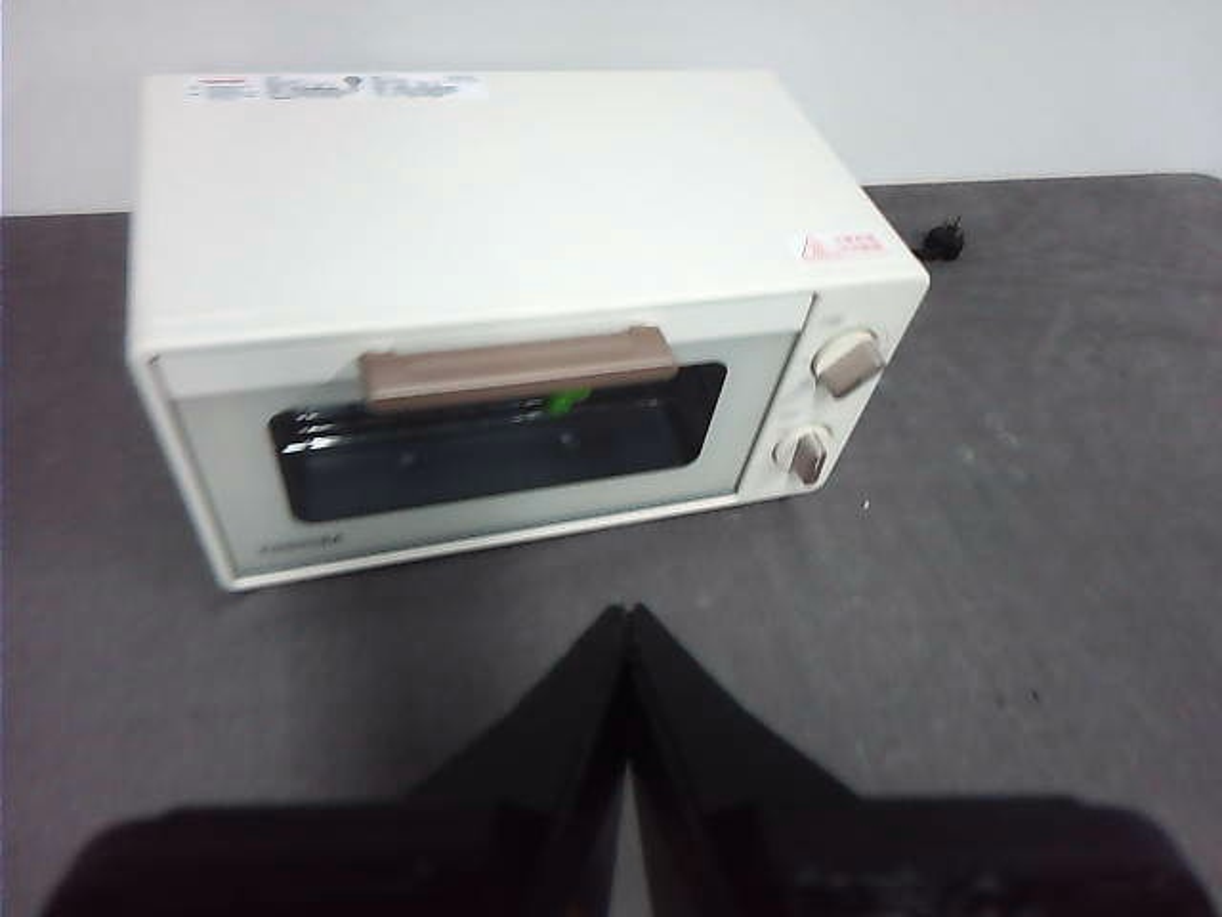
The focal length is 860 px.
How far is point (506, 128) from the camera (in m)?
0.455
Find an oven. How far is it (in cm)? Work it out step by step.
Location: (480, 191)
Edges: (126, 334), (907, 325)
Apparent size = sqrt((907 - 126)**2 + (334 - 325)**2) = 781 px
True size ~ 35.4 cm
Depth = focal length * true size / apparent size = 860 * 35.4 / 781 = 39.0 cm
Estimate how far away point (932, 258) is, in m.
0.809
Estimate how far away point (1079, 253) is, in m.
0.847
